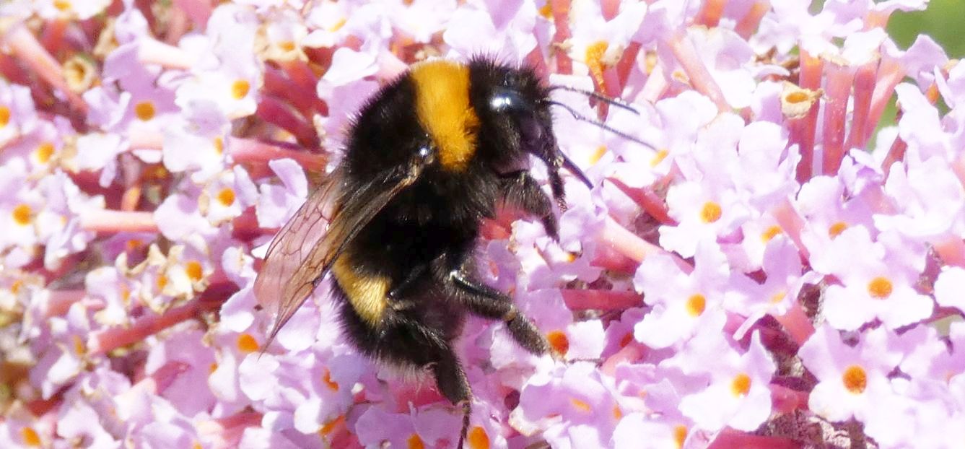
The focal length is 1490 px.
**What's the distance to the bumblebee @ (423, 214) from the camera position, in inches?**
I'd estimate 3.2 inches.

